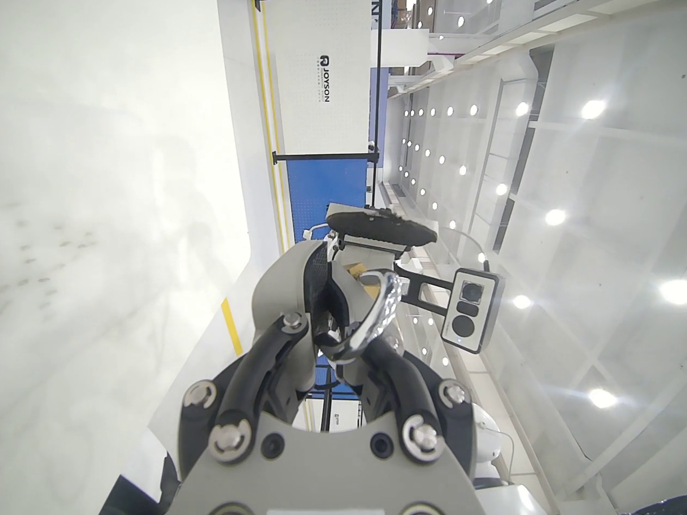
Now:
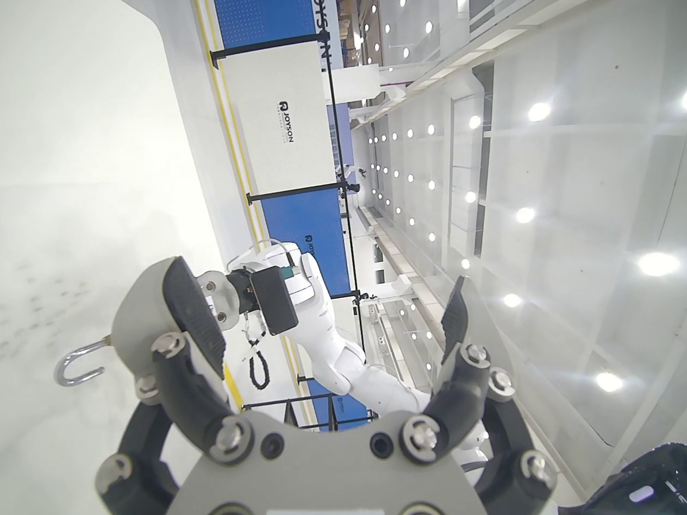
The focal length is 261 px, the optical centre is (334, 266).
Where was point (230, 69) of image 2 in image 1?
[273, 13]
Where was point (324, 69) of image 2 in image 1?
[373, 27]
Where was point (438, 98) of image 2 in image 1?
[488, 77]
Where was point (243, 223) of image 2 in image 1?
[266, 183]
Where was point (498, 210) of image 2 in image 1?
[528, 208]
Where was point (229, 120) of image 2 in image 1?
[262, 69]
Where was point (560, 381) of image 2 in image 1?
[553, 389]
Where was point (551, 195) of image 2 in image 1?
[587, 201]
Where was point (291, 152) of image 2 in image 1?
[324, 113]
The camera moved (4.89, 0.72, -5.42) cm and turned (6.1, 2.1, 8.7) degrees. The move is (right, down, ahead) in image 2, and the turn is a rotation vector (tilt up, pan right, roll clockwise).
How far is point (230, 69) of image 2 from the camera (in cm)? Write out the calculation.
Same point in image 1: (273, 13)
Lens distortion: too large to triangulate
Estimated depth ≈ 243.6 cm
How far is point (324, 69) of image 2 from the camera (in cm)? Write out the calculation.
Same point in image 1: (373, 27)
Lens distortion: too large to triangulate
Estimated depth ≈ 258.5 cm
